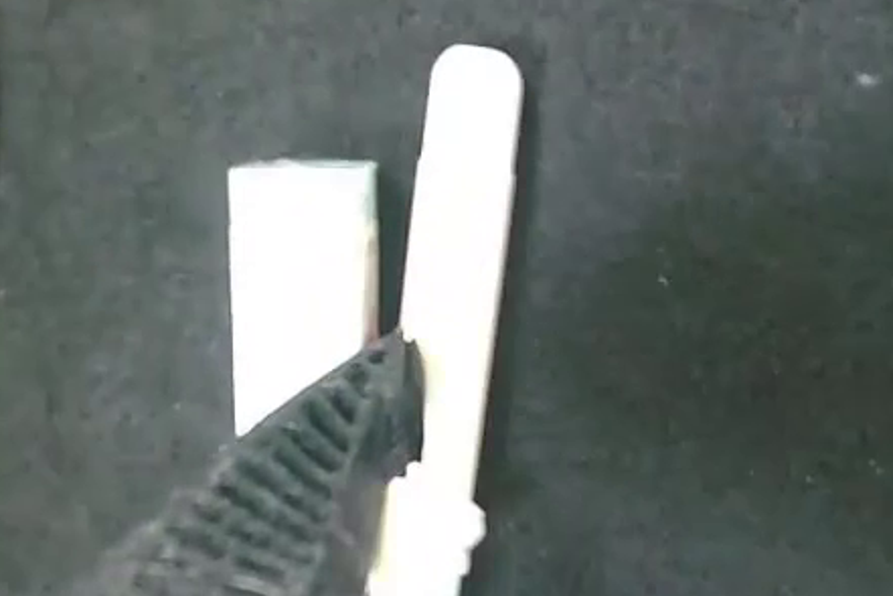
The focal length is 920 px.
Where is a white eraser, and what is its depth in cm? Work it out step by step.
Location: (302, 290)
Edges: (231, 298), (377, 294)
Apparent size = √((377 - 231)² + (298 - 294)²) = 146 px
True size ≈ 1.9 cm
Distance from the camera = focal length × true size / apparent size = 920 × 1.9 / 146 = 12.0 cm
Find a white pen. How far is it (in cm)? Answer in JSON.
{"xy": [454, 299], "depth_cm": 12.6}
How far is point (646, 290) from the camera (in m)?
0.127
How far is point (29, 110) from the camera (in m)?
0.129
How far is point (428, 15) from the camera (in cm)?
12.2
